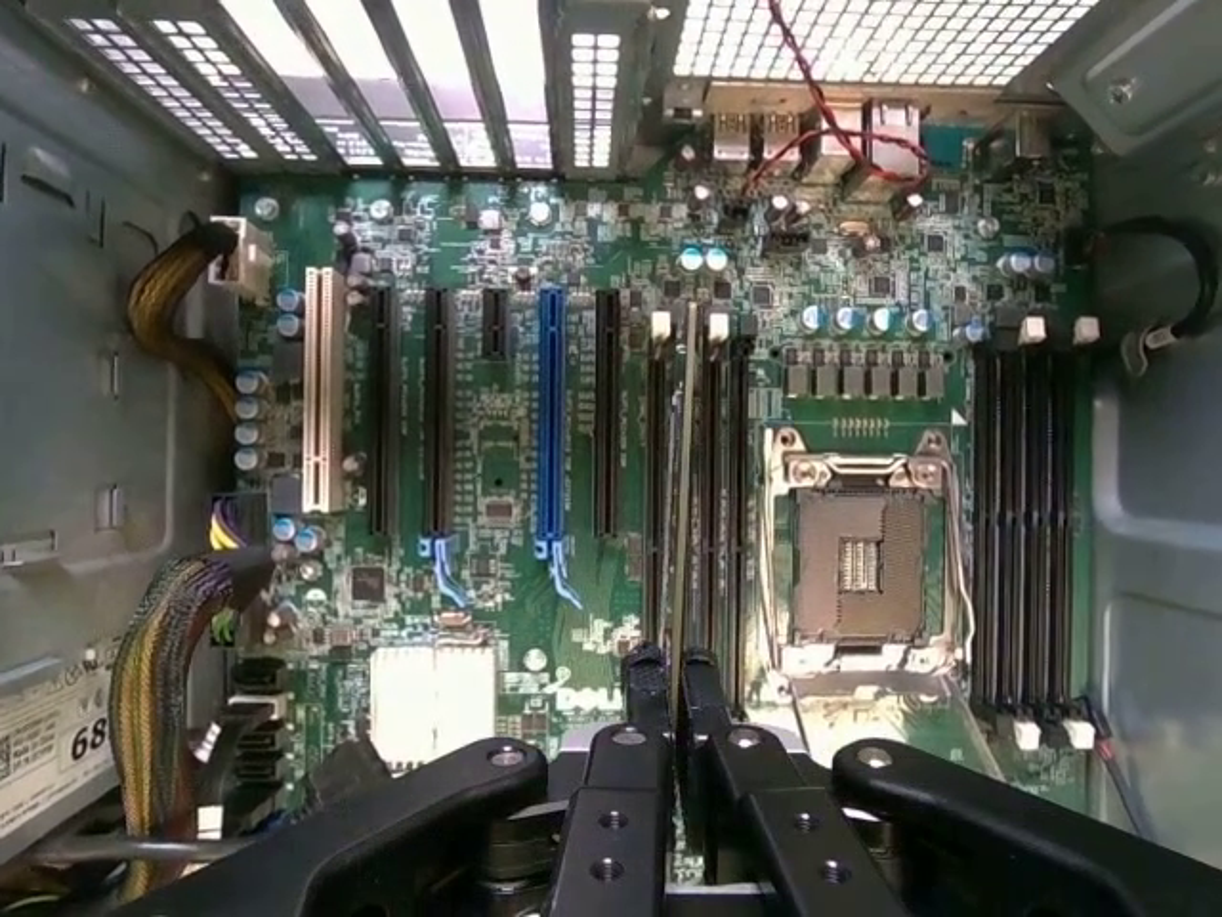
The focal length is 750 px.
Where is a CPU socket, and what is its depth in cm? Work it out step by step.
Pixel: (856, 554)
Endpoints: (859, 455), (859, 669)
Span in the image = 669 - 455 = 214 px
Actual span ≈ 8.0 cm
Distance = focal length * actual span / span in the image = 750 * 8.0 / 214 = 28.0 cm
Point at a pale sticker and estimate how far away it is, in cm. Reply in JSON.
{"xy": [77, 734], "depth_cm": 20.4}
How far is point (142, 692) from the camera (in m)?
0.19
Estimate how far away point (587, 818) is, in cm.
8.6
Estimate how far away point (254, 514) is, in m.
0.26
